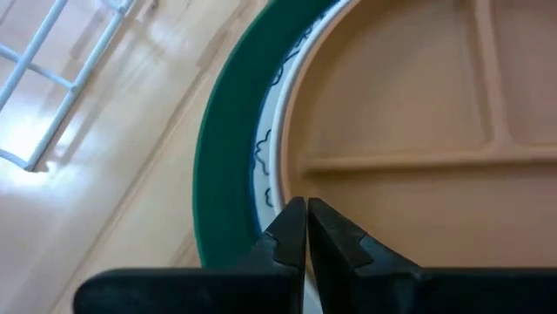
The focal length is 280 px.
To place the small brown divided plate at pixel [419, 138] at the white rack at pixel [22, 59], which direction across the image would it travel, left or right?
=> Left.
hey, quick one: if someone slid the small brown divided plate at pixel [419, 138] over to the white rack at pixel [22, 59], would it be getting closer to the camera or farther from it?
=> Farther.
For reaching the white rack at pixel [22, 59], does the small brown divided plate at pixel [419, 138] go up or down in the picture?
=> Up.
